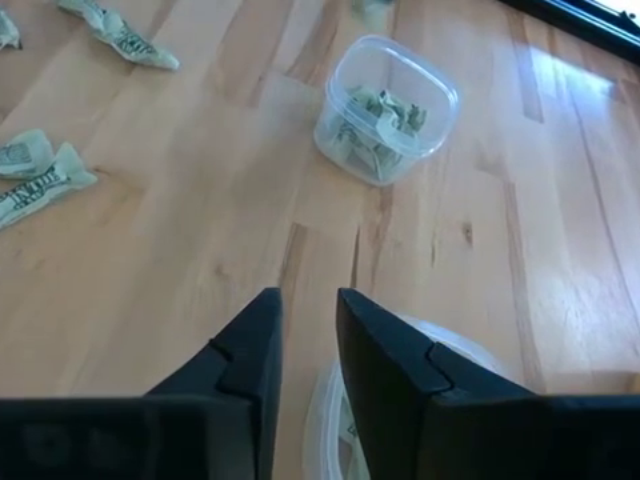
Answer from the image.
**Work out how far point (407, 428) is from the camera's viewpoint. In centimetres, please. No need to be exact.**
7 centimetres.

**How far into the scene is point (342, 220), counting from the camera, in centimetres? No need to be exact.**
29 centimetres.

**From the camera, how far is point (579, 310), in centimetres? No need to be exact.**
33 centimetres.

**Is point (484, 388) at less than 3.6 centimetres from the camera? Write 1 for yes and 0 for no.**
0

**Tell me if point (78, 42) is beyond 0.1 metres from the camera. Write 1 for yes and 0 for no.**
1

